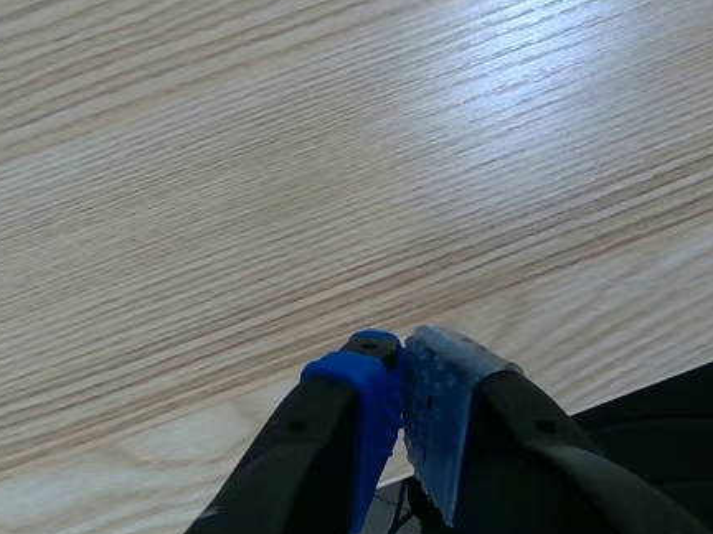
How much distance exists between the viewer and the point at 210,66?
0.630 feet

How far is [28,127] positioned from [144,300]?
0.207 feet

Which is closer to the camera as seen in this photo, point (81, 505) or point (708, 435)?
point (81, 505)

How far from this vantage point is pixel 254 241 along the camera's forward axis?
0.589 feet

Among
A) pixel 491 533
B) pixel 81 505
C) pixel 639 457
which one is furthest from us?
pixel 639 457

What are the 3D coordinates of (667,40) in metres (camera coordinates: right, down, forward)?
(0.087, -0.063, 0.188)

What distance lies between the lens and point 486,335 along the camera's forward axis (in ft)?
0.561

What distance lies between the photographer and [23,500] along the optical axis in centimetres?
16.5

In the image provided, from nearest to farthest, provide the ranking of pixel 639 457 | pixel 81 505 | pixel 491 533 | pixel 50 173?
pixel 491 533 → pixel 81 505 → pixel 50 173 → pixel 639 457

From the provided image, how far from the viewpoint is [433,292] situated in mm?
174

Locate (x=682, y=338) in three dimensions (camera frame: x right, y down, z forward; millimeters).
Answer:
(85, 19, 169)

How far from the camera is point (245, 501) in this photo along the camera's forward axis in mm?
72

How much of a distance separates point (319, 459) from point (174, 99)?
13.7 cm

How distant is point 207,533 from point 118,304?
12.2 centimetres

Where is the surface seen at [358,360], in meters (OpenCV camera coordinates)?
(0.000, 0.016, 0.109)

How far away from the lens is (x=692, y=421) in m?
0.384

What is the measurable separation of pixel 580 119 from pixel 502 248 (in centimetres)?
4.3

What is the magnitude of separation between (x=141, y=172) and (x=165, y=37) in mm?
42

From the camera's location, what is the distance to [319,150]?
185 millimetres

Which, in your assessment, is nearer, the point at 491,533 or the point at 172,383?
the point at 491,533

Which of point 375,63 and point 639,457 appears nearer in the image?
point 375,63

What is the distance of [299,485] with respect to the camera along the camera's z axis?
76 millimetres

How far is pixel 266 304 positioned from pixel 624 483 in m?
0.116
